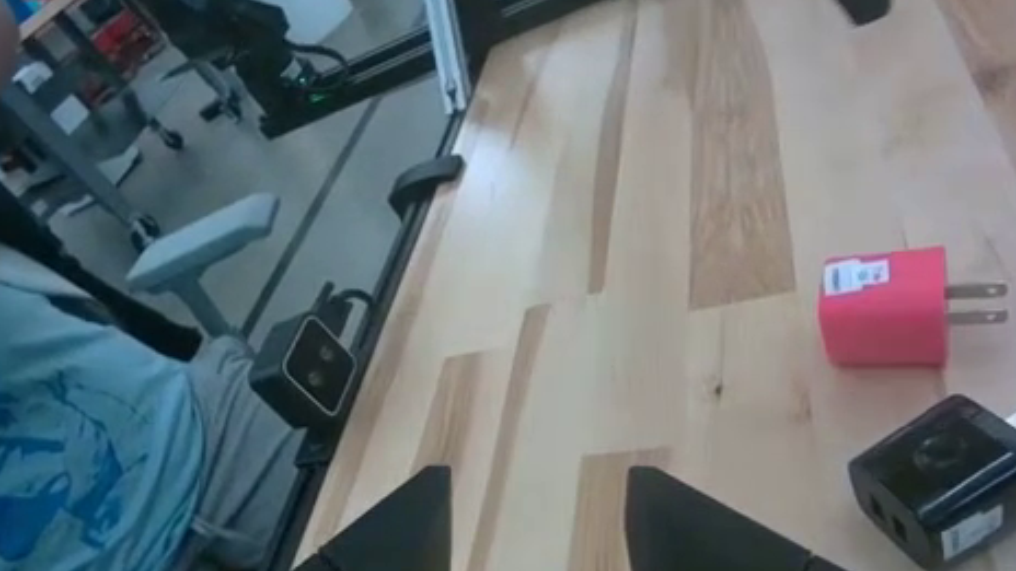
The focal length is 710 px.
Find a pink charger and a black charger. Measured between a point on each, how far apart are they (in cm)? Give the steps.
Pink charger: at (887, 318), depth ≈ 24.2 cm
Black charger: at (949, 482), depth ≈ 19.3 cm
Gap across the image ≈ 5.0 cm
Depth gap = 24.2 - 19.3 = 4.9 cm
Distance = sqrt(gap across the image^2 + depth gap^2) = sqrt(5.0^2 + 4.9^2) = 7.0 cm
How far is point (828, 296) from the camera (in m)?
0.25
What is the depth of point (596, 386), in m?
0.32
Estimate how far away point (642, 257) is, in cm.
36.6
